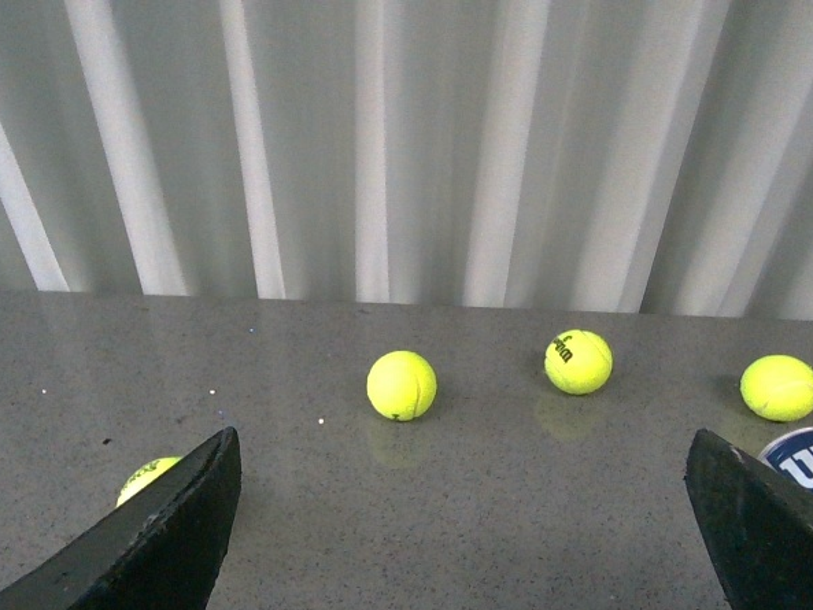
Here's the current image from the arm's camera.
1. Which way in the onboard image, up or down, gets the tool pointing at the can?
Down.
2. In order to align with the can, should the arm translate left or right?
Right.
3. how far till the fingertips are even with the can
17.0 cm.
